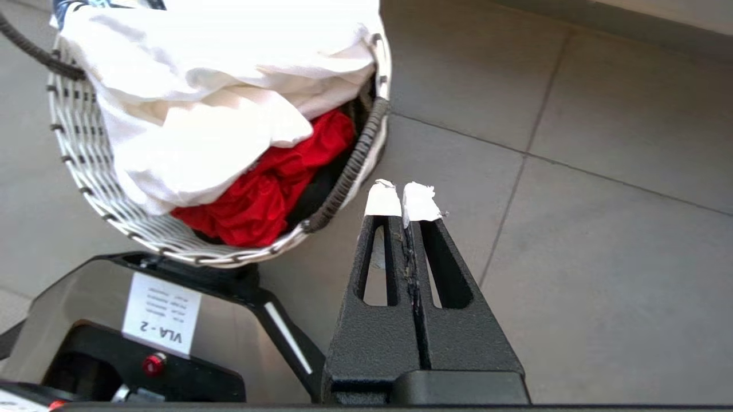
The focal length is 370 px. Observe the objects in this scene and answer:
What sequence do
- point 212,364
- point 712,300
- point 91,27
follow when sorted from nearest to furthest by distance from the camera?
point 91,27 → point 212,364 → point 712,300

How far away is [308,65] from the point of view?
33.3 centimetres

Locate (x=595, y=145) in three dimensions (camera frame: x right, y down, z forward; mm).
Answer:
(405, -111, 663)

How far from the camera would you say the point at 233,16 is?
29.8cm

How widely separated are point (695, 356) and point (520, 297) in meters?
0.322

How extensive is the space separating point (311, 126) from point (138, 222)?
9.39 inches

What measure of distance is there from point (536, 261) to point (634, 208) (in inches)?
7.58

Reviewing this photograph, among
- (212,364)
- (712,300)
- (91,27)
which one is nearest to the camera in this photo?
(91,27)

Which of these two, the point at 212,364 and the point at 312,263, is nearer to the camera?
the point at 212,364

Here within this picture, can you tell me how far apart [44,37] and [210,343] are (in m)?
0.782

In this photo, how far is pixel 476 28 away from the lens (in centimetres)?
67.5

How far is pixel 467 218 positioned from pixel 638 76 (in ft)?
1.250

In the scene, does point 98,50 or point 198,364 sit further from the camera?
point 198,364

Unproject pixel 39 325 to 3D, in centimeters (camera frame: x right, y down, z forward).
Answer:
(-48.1, 17.3, 54.5)

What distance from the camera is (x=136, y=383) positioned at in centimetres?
53.2

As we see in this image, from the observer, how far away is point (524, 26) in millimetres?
661

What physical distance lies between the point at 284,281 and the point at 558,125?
23.62 inches

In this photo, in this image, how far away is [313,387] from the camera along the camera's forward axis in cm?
52.2

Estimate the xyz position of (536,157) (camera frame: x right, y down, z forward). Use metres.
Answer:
(0.305, -0.093, 0.679)

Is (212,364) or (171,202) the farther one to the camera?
(212,364)

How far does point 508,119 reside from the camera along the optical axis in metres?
0.680

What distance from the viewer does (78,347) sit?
538 millimetres

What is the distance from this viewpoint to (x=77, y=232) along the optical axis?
0.825 meters
